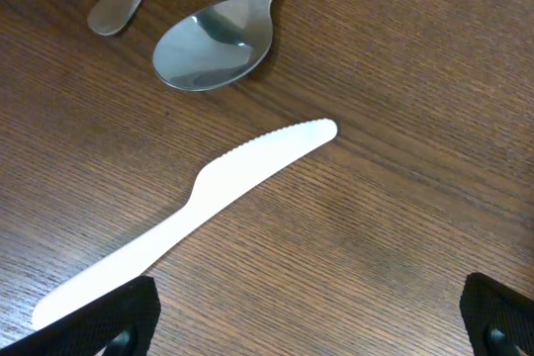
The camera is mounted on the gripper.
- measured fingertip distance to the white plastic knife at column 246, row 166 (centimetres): 8.3
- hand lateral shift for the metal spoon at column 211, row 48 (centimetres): 4.7 left
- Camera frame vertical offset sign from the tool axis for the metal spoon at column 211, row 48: up
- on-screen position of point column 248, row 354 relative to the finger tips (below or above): below
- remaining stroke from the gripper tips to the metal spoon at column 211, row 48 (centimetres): 9.0
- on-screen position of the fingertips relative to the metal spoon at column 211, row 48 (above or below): below
